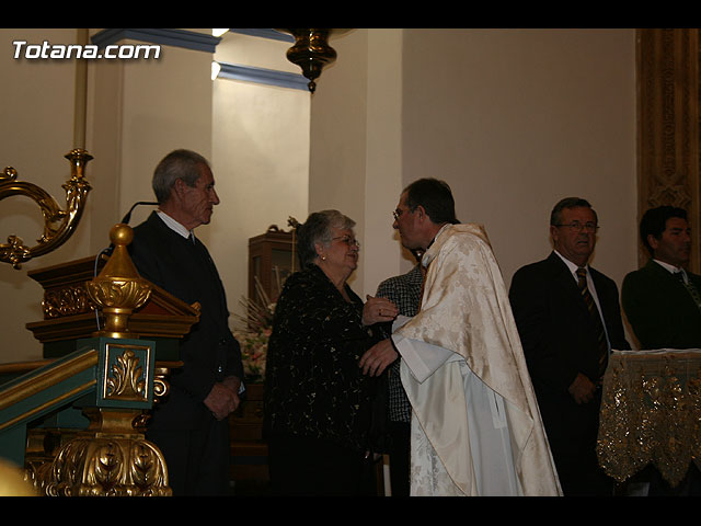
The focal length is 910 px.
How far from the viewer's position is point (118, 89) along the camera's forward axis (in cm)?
796

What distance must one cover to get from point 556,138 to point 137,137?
3.72 meters

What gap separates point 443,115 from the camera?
5.73 m

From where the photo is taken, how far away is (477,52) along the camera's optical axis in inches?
233

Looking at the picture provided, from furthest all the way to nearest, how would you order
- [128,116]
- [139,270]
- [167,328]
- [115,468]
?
[128,116], [139,270], [167,328], [115,468]

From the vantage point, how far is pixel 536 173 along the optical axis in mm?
6027

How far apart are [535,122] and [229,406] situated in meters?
3.34

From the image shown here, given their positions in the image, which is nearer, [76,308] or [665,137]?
[76,308]

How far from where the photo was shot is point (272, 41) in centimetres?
1054

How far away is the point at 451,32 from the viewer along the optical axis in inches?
230

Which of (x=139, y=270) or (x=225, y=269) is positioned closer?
(x=139, y=270)

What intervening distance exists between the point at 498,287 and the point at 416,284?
2.58 feet

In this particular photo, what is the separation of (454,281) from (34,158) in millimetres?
5059

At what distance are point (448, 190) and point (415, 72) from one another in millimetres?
1826

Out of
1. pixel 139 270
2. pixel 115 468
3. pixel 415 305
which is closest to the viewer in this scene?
pixel 115 468

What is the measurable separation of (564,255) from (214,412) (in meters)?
2.29

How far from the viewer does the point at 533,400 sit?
137 inches

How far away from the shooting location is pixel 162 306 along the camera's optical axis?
2615 millimetres

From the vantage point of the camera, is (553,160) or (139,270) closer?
(139,270)

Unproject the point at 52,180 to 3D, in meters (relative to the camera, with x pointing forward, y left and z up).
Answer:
(7.57, 2.47, 0.68)

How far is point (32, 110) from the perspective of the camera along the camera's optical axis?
758cm

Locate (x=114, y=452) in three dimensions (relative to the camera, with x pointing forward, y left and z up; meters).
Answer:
(2.14, 0.55, -0.44)

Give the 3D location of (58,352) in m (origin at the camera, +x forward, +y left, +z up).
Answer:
(2.77, 0.88, -0.27)
